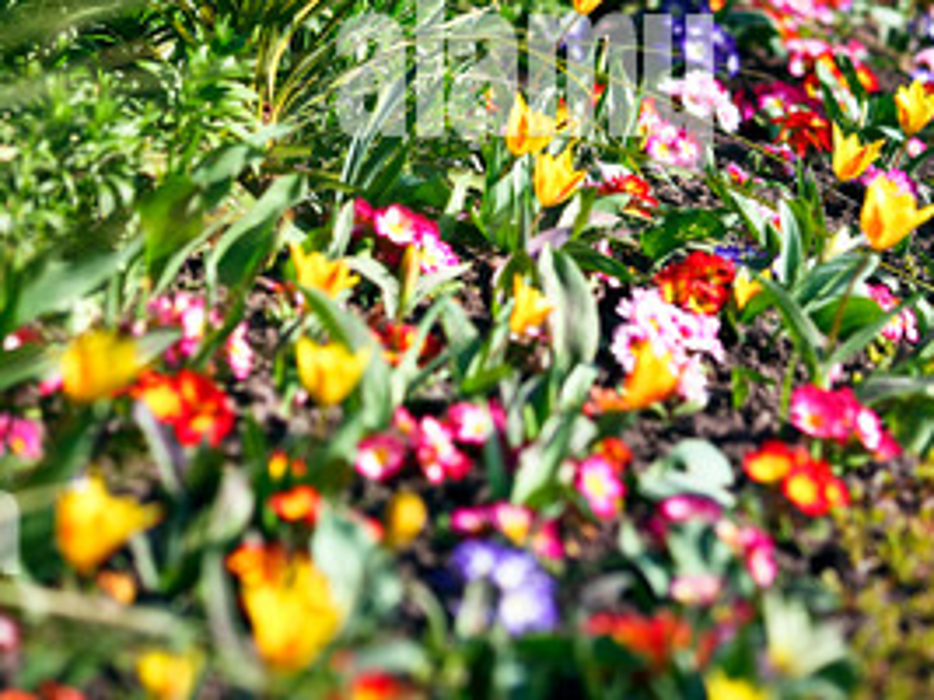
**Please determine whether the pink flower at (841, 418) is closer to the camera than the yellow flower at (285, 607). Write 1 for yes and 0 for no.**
0

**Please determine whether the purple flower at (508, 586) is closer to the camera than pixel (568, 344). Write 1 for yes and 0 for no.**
1

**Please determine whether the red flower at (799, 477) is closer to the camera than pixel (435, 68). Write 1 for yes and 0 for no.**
1

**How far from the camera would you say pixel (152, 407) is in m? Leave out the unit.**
1.51

